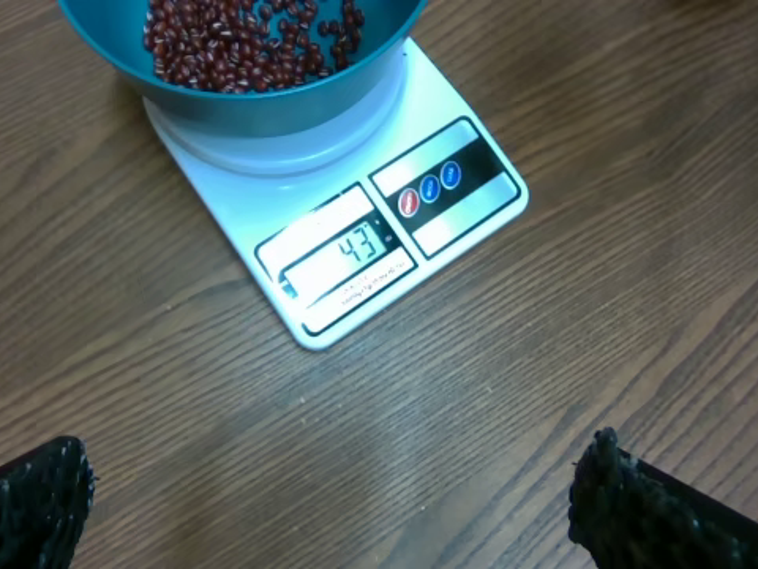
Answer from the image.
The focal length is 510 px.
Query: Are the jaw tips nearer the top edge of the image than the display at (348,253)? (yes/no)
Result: No.
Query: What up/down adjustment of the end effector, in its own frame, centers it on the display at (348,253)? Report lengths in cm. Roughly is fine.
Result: Move the gripper 3cm down.
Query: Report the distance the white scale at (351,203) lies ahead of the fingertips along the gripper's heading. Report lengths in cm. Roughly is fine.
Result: Approx. 19cm.
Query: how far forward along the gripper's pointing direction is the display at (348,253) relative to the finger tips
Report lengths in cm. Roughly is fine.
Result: The display at (348,253) is 18cm ahead.
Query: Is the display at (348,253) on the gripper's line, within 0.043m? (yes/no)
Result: Yes.
